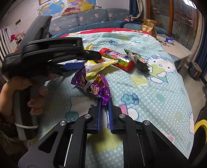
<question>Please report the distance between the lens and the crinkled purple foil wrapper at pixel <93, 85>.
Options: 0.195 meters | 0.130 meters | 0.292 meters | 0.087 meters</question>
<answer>0.130 meters</answer>
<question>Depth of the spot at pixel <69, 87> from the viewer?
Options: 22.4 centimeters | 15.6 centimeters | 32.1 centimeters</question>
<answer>15.6 centimeters</answer>
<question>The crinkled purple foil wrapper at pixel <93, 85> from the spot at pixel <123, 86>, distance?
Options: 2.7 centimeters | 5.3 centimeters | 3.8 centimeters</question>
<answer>5.3 centimeters</answer>
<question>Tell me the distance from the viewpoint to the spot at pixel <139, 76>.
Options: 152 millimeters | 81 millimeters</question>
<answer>152 millimeters</answer>
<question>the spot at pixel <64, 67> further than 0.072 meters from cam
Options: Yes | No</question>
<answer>Yes</answer>
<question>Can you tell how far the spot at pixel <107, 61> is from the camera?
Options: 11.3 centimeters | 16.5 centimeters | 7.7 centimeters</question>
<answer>16.5 centimeters</answer>
